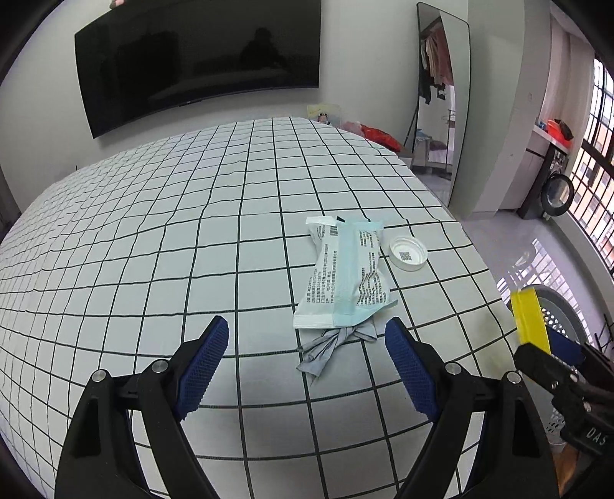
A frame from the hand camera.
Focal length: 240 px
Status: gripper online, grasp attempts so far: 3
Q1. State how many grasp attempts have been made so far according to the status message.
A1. There have been 3 grasp attempts so far.

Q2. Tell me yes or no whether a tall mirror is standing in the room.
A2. Yes, there is one.

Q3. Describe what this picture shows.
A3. A gripper reaches over a white surface with a black grid pattern, where a pale blue-and-white packet lies on a grey strip of cloth beside a small round white object, with a wall-mounted screen and a mirror in the background.

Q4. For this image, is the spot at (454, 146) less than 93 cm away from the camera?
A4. no

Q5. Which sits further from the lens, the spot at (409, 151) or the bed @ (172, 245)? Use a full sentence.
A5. Of the pair the bed @ (172, 245) and the spot at (409, 151), the one farther out is the spot at (409, 151).

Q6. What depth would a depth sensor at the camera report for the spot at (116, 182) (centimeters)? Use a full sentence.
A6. The distance from the camera to the spot at (116, 182) is 34.4 cm.

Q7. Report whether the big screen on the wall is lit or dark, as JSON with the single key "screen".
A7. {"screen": "dark"}

